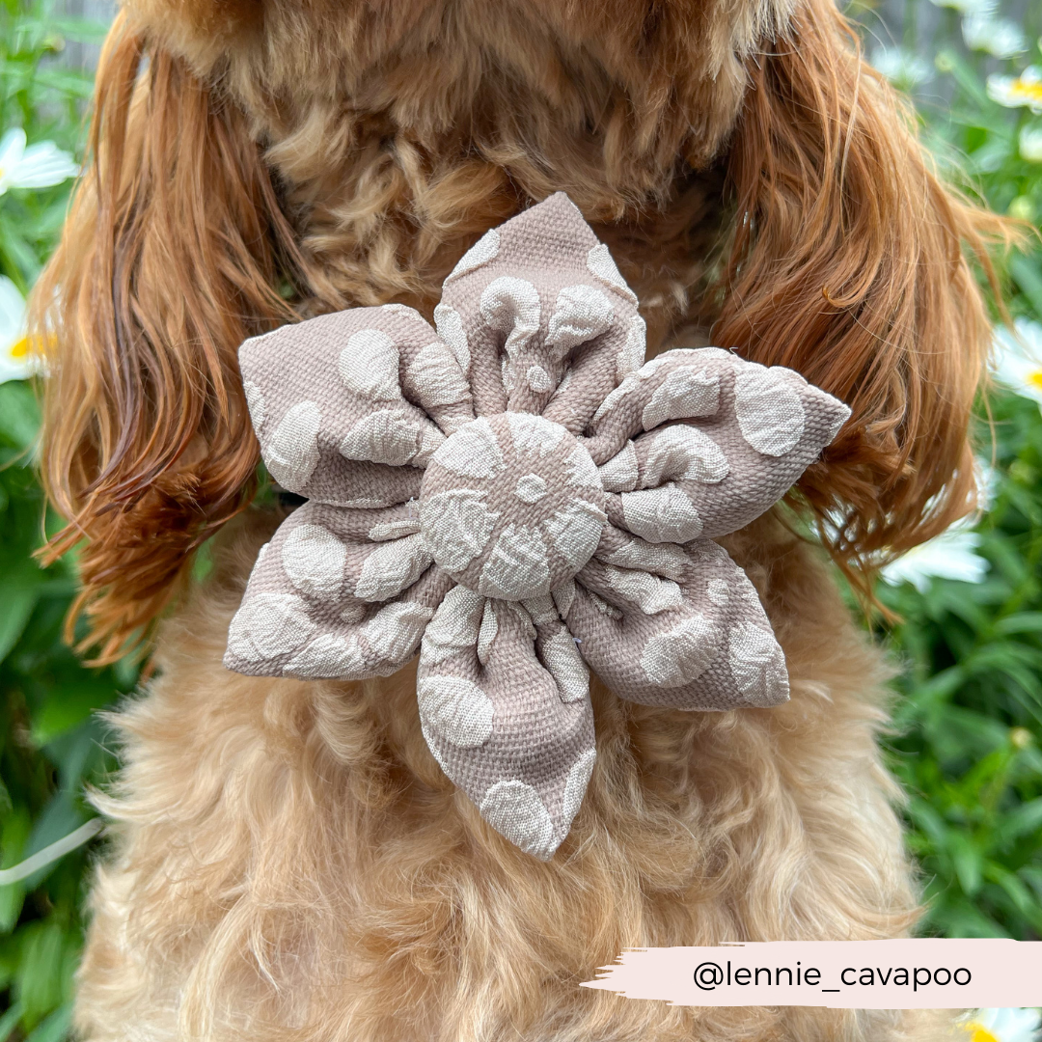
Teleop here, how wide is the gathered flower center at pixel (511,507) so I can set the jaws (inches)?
Probably around 1.3 inches.

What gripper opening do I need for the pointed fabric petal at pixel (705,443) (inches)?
My estimate is 1.3 inches.

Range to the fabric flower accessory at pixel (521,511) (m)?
About 0.257 metres from the camera.

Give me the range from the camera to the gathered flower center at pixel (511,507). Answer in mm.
It's roughly 257 millimetres from the lens.

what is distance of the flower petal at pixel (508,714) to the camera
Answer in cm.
The camera is 26.1 centimetres from the flower petal at pixel (508,714).

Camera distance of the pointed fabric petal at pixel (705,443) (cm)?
The depth is 26.5 centimetres.

